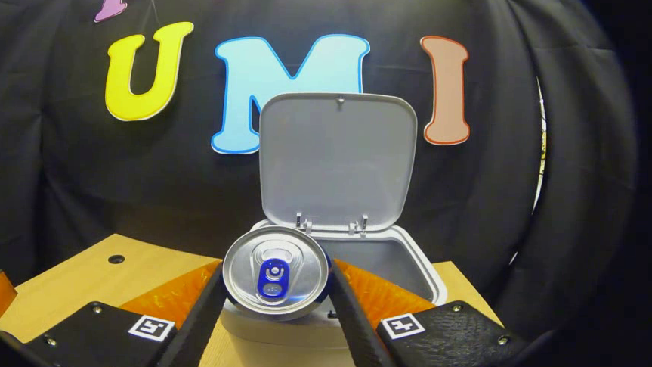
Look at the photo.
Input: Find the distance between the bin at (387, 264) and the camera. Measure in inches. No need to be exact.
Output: The bin at (387, 264) sits about 13 in away.
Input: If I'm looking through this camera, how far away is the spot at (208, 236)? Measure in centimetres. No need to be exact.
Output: Estimated at 57 cm.
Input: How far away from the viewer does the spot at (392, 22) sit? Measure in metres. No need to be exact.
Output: Around 0.44 m.
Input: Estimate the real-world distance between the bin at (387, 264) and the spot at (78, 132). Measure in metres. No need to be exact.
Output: About 0.90 m, straight-line.
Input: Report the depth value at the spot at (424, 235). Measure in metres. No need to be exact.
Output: 0.63 m or so.
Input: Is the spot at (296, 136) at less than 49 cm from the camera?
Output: yep
